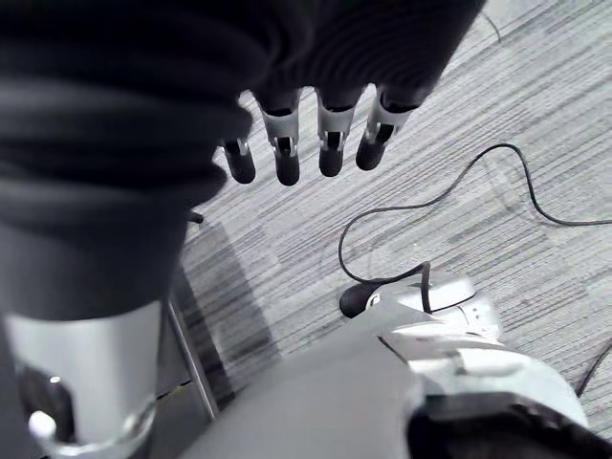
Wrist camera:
The surface at (366, 423) nearer to the lens than the striped floor located at (535, 123)? Return JSON.
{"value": true}
Next, the distance between the striped floor located at (535, 123) and the surface at (576, 135). Measure in metres. A rough figure will do. Return JSON.
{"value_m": 0.07}
From where this photo was taken, how far away is the surface at (426, 117)? Measure in metres. A rough figure will do. Return JSON.
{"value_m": 0.61}
Seen from the camera, which is farther off, the surface at (509, 290) or the surface at (525, 372)? Return JSON.
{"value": "surface at (509, 290)"}
The surface at (501, 207): less than 0.3 metres from camera? Return JSON.
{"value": false}
Estimate how far from the lens the surface at (26, 211) is. Measure in metres. A rough figure will do. Return JSON.
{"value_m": 0.05}
The surface at (26, 211) to the surface at (426, 117), how far? Measure in metres. A rough figure will do. Return JSON.
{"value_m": 0.69}
